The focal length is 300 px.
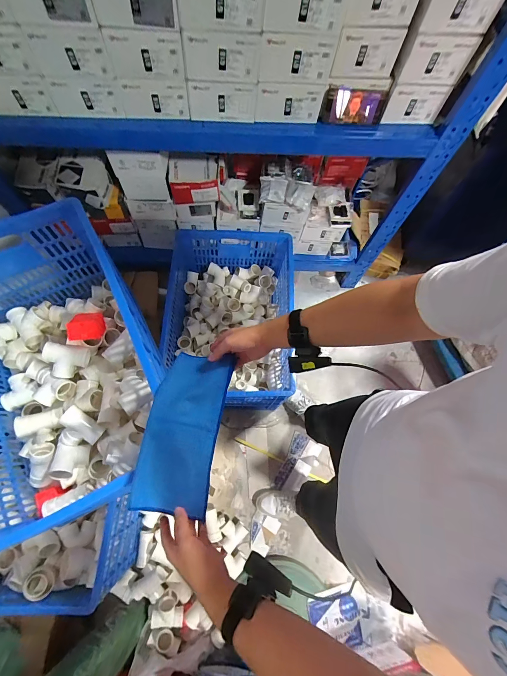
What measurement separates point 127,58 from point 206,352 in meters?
0.922

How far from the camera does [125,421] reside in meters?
0.790

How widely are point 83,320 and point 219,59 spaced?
69.5 cm

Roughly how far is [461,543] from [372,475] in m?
0.199

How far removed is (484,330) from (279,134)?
0.776m

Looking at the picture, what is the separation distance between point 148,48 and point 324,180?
2.682 ft

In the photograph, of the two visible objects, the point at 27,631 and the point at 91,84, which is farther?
the point at 27,631

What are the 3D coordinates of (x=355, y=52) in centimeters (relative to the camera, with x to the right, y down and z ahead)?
(21.9, -62.3, 69.5)

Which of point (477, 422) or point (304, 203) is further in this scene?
point (304, 203)

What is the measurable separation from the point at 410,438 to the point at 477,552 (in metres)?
0.137

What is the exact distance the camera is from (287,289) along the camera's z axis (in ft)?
4.135

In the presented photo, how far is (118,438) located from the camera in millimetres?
744

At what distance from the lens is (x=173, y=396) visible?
0.549 meters

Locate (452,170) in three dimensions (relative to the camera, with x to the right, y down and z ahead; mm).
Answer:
(757, -635, 1216)

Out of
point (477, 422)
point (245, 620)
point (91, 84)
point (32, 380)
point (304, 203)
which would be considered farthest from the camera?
point (304, 203)

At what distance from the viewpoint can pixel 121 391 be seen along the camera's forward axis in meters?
0.728

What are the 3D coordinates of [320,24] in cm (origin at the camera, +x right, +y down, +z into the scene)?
(12.8, -61.7, 62.6)

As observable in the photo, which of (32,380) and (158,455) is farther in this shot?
(32,380)

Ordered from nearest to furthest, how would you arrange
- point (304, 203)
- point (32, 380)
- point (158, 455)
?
point (158, 455) < point (32, 380) < point (304, 203)

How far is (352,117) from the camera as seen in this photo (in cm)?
81.5

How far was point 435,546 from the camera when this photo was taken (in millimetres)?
251

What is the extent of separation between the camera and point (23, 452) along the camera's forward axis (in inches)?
29.22

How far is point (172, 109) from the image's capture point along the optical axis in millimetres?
790
